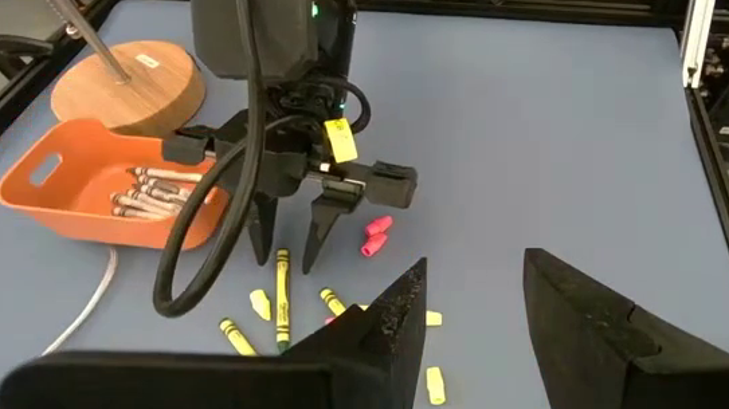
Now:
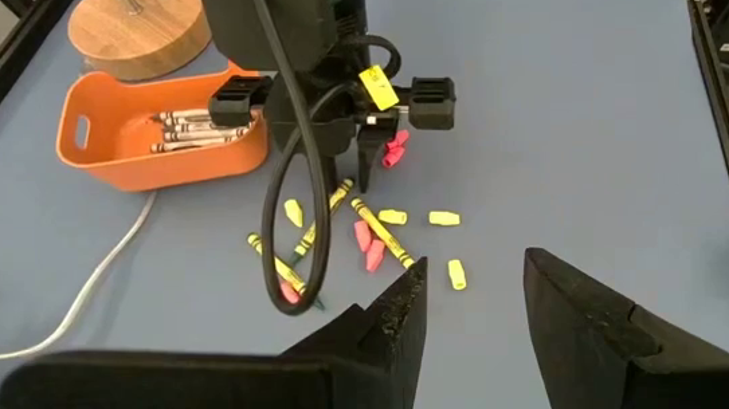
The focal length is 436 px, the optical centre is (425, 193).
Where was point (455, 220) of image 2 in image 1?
[438, 320]
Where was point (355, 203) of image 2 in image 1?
[325, 294]
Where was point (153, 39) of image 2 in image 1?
[136, 110]
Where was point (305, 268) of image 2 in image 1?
hidden
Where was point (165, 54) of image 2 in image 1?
[147, 125]
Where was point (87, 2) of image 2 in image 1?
[75, 70]
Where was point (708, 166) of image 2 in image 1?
[714, 266]
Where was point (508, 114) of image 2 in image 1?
[498, 201]
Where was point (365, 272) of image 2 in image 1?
hidden
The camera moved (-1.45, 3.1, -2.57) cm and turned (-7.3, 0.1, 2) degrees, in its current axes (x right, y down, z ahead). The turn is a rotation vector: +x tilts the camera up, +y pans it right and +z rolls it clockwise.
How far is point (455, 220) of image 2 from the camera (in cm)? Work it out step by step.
Same point in image 1: (438, 320)
Lens distortion: small
Without the rotation = (438, 320) rotated by (7.3, -0.1, -2) degrees = (440, 261)
Parallax in y = 261 − 220 = 41 px
Pixels from centre = 261 − 193 = 68 px
Depth = (focal length × move down − pixels from centre × move ahead) / parallax = (436 × 3.1 − 68 × (-2.57)) / 41 = (1351.6 − (-174.76)) / 41 = 1526.36 / 41 = 37.2 cm
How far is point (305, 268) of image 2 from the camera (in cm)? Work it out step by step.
Same point in image 1: hidden, so can't triangulate
Estimated depth ≈ 35.3 cm
